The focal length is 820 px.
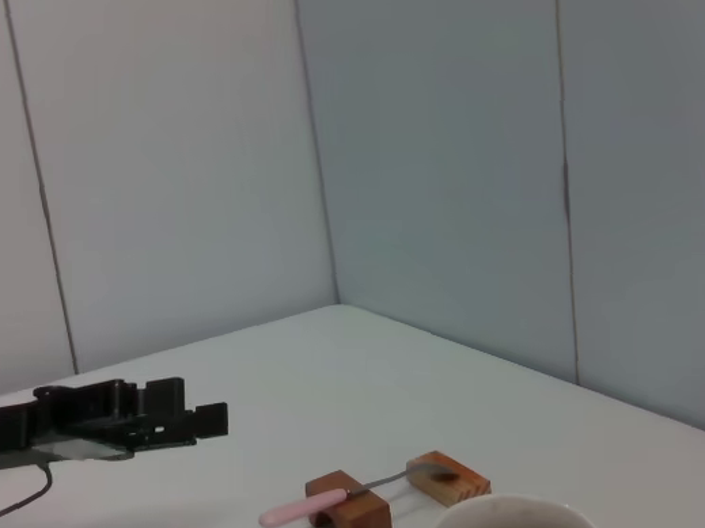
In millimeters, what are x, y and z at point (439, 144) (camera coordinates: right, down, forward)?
(88, -121, 829)

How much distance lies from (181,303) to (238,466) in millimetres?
375

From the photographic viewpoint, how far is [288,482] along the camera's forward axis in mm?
622

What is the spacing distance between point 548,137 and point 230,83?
17.03 inches

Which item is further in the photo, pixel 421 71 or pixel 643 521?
pixel 421 71

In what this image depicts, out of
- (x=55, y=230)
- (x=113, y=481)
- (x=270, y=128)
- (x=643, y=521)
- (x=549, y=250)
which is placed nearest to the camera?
(x=643, y=521)

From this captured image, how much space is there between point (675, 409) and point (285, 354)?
41.1 centimetres

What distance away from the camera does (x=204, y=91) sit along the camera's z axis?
967 mm

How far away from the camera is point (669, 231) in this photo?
0.621 meters

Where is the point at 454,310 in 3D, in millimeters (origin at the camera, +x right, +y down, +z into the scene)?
(109, 49, 878)

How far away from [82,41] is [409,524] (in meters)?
0.632

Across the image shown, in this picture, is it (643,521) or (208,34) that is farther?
(208,34)

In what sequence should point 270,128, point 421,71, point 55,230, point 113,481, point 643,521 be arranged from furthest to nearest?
point 270,128
point 55,230
point 421,71
point 113,481
point 643,521

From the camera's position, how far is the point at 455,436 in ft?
2.196

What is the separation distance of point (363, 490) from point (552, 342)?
11.63 inches

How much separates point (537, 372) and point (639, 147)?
25.1 centimetres

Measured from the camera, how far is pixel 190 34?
94.9 cm

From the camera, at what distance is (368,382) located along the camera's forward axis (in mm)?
804

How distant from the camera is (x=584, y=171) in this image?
26.61 inches

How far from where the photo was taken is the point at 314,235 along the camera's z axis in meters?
1.064

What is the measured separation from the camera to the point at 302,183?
104.4cm

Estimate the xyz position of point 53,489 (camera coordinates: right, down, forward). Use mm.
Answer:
(-233, 176, 651)

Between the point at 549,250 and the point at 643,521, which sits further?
the point at 549,250
